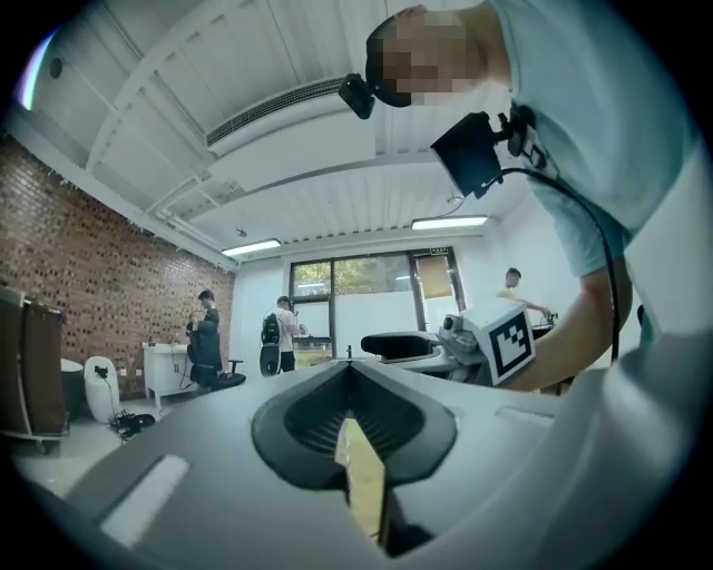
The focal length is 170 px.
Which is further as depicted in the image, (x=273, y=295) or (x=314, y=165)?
(x=273, y=295)

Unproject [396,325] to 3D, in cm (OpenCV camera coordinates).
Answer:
(79.0, 82.2, 312.8)

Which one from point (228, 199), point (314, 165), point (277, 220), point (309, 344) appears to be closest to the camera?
point (314, 165)

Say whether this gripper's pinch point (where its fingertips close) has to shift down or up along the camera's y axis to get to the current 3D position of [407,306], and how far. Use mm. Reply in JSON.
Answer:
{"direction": "down", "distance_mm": 413}

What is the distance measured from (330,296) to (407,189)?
240.2cm

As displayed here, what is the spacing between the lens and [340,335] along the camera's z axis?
127.02 inches

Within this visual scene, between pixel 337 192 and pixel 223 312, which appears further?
pixel 223 312

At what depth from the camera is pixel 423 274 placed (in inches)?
130.89

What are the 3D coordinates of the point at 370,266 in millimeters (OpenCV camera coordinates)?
(328, -343, 3511)

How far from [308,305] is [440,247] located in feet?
10.07

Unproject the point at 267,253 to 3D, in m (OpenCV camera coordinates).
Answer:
(-1.940, -0.665, 3.502)

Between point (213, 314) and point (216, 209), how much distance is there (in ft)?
5.15

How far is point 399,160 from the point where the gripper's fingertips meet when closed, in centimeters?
209.6

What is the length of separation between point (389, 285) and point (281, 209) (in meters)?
2.41

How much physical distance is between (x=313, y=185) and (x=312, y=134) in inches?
38.59

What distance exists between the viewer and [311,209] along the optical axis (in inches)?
99.82

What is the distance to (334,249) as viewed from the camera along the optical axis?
3.54 m

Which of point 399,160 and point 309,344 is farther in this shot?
point 309,344

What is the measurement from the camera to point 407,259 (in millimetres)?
3434

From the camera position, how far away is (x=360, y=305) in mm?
3337

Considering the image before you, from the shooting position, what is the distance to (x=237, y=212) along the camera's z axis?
7.629 feet

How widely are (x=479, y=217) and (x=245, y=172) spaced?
304.3 centimetres

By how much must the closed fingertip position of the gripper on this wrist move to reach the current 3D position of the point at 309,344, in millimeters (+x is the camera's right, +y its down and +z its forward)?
(-926, 1191, 3111)

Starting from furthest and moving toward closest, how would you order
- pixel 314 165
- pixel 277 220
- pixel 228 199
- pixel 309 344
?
pixel 309 344 > pixel 277 220 > pixel 228 199 > pixel 314 165

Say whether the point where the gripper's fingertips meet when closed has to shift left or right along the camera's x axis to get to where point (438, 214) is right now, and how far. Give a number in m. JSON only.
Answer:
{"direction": "right", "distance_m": 1.479}

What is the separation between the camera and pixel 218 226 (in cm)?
256.5

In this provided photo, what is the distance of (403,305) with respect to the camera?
3212 mm
